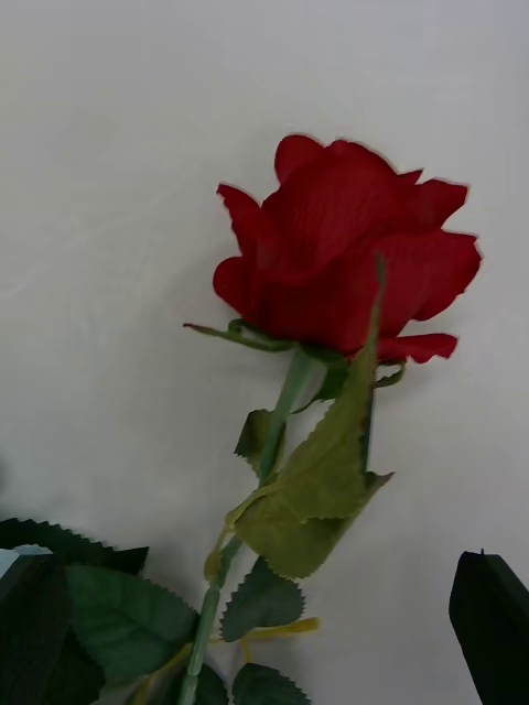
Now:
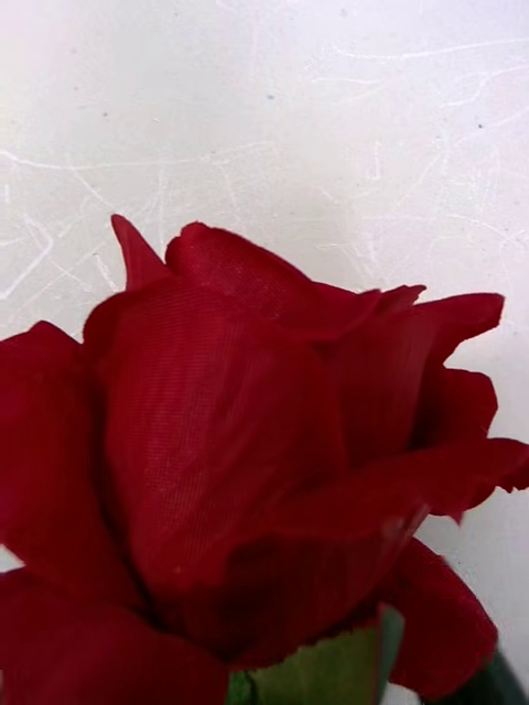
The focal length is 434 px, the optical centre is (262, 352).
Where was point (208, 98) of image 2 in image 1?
[297, 93]
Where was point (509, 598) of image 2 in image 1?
[452, 404]
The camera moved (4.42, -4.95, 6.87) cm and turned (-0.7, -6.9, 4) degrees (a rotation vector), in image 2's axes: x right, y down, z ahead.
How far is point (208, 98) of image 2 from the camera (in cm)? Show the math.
Match in image 1: (297, 93)
Lens distortion: small
Corrected for the turn = (297, 93) rotated by (0.7, 6.9, -4) degrees = (332, 78)
Shift in x = 332 − 208 = 124 px
Pixels from centre = 332 − 262 = 70 px
Depth = (focal length × move right − pixels from centre × move ahead) / shift = (434 × 4.42 − 70 × 6.87) / 124 = (1918.28 − 480.9) / 124 = 1437.38 / 124 = 11.6 cm
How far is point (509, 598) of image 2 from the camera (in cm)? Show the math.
Match in image 1: (452, 404)
Lens distortion: small
Corrected for the turn = (452, 404) rotated by (0.7, 6.9, -4) degrees = (521, 386)
Shift in y = 386 − 598 = -212 px
Pixels from centre = 386 − 352 = 34 px
Depth = (focal length × move down − pixels from centre × move ahead) / shift = (434 × (-4.95) − 34 × 6.87) / (-212) = (-2148.3 − 233.58) / (-212) = -2381.88 / (-212) = 11.2 cm
